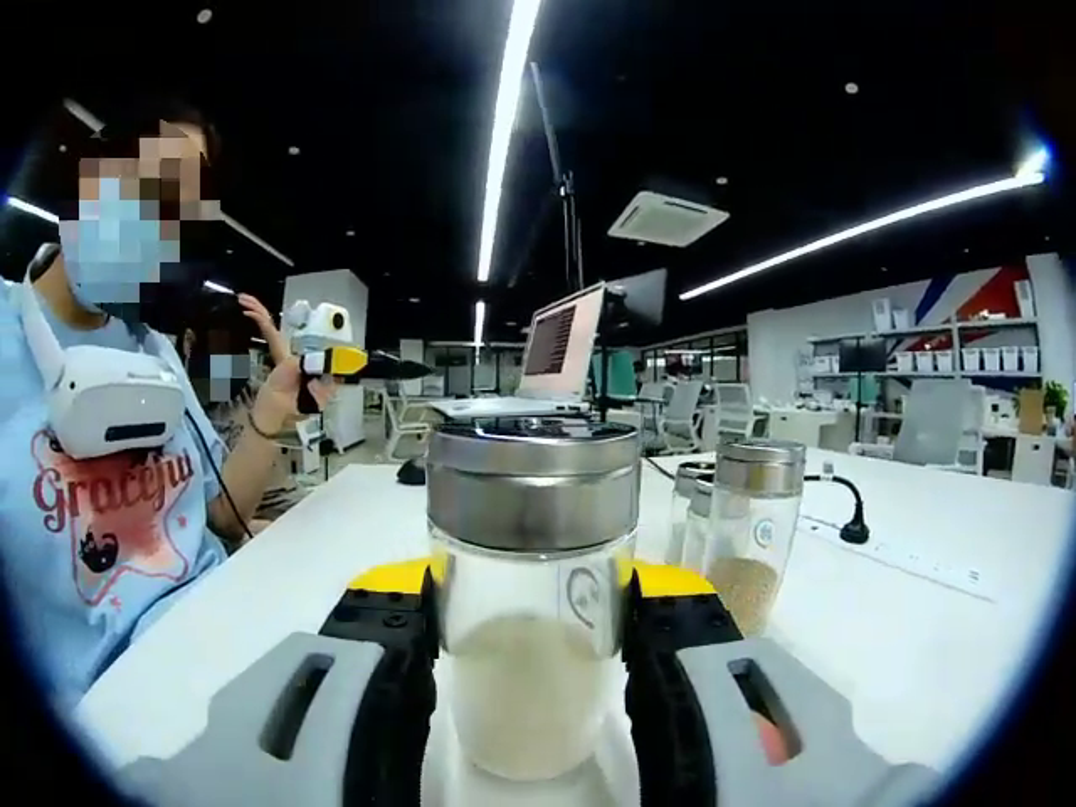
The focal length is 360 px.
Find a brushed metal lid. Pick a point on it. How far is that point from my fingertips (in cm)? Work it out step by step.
Where the fingertips would meet: pixel (563, 546), depth ~ 12.8 cm
Brushed metal lid: pixel (516, 483), depth ~ 7.0 cm
Forward = object depth - fingertip depth = 7.0 - 12.8 = -5.8 cm
Right of the fingertips ~ -1.5 cm
Down from the fingertips ~ -3.9 cm
Straight-line distance = sqrt(forward**2 + right**2 + down**2) = sqrt((-5.8)**2 + (-1.5)**2 + (-3.9)**2) = 7.1 cm
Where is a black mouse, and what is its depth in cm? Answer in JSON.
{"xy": [412, 471], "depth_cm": 52.5}
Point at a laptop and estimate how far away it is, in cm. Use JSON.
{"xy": [562, 335], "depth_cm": 78.0}
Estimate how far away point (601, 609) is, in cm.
7.5
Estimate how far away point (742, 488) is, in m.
0.15
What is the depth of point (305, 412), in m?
0.39
